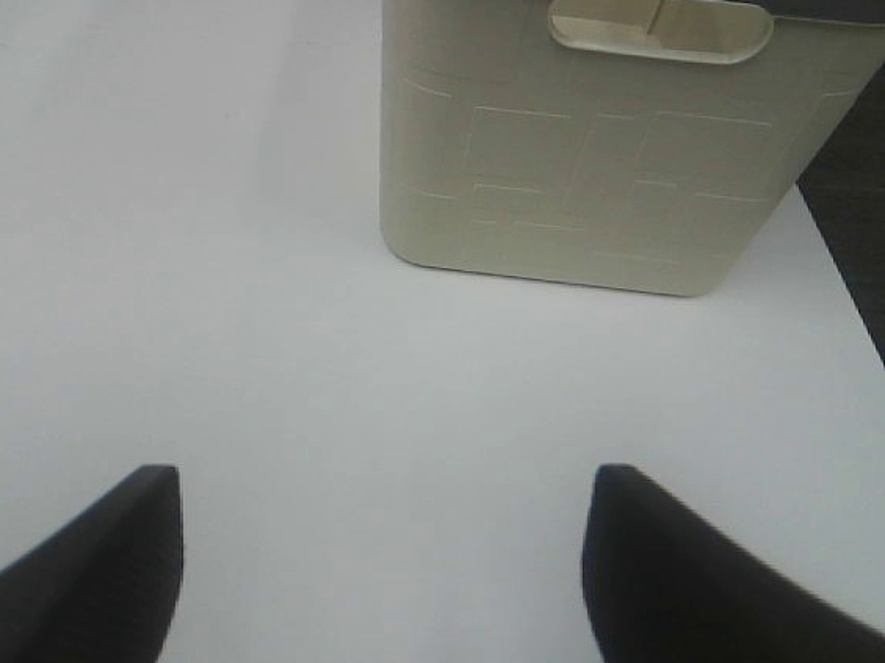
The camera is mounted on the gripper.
The vertical component of the beige bin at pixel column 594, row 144's offset from the gripper axis, in the wrist image, is 16 mm up.
Centering the tool tip on the beige bin calls for a sideways translation of 106 mm right.
Counting only the direction the gripper points, the beige bin is ahead of the jaw tips by 277 mm.
